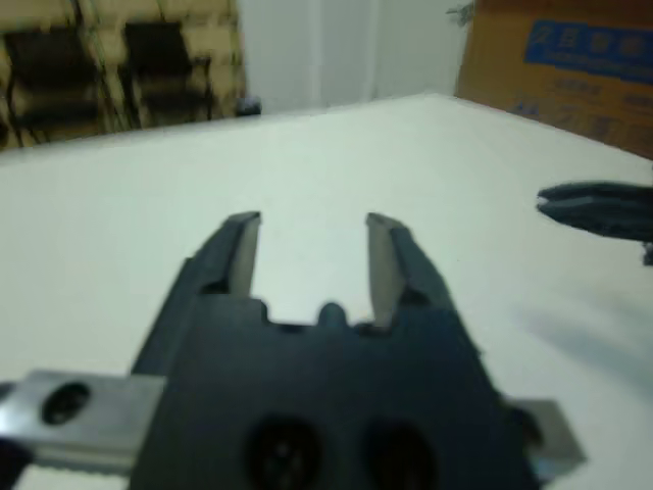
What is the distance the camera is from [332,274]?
284 mm

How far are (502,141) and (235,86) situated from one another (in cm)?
220.5

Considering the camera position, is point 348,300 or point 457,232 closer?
point 348,300

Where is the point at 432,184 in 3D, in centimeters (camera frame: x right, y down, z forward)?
(18.0, -9.1, 44.1)

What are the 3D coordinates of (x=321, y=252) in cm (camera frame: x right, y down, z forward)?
(1.4, 0.6, 31.1)

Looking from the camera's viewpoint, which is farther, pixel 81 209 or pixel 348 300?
pixel 81 209

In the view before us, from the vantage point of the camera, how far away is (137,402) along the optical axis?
4.8 centimetres

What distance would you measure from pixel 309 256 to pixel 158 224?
0.19m

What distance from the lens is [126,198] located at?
403mm

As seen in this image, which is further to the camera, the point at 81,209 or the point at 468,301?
the point at 81,209

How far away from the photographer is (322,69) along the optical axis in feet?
7.60

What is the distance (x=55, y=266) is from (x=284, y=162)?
0.34 m

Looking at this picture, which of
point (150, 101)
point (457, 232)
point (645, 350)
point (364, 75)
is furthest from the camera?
point (364, 75)

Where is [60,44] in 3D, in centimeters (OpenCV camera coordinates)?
(-140.7, -114.7, 165.7)

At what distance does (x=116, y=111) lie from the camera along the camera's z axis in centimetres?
196.7

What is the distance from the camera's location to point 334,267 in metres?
0.29

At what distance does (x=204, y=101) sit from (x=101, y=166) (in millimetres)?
1768

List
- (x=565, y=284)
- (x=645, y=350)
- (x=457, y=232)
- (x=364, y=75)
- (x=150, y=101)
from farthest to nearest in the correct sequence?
(x=364, y=75), (x=150, y=101), (x=457, y=232), (x=565, y=284), (x=645, y=350)

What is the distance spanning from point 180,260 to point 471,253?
296mm

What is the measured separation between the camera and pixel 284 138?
1.989ft

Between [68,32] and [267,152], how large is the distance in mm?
2015

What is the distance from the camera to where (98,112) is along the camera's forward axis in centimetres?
187.7

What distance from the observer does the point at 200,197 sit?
0.41 meters
